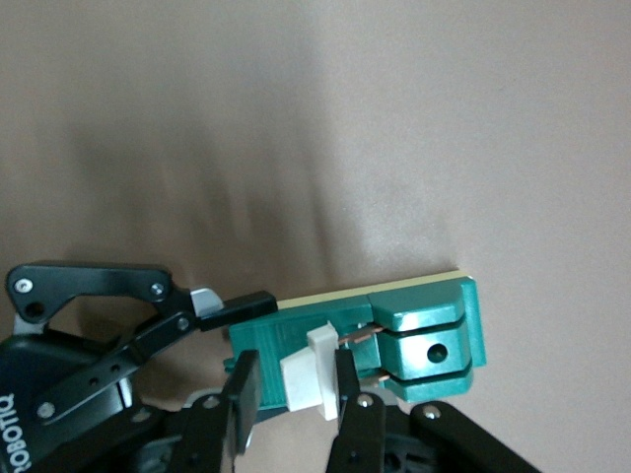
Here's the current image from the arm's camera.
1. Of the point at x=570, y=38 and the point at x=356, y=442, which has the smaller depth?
point at x=356, y=442
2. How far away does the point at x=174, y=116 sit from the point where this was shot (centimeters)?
19.6
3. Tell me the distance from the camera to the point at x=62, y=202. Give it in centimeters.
20.0
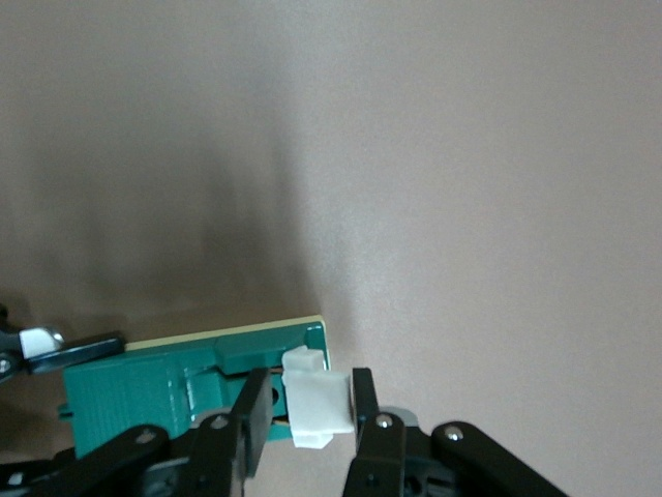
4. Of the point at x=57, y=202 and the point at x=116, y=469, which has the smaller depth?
point at x=116, y=469
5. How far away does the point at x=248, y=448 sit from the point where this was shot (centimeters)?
13.0
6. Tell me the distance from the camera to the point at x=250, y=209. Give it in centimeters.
21.3
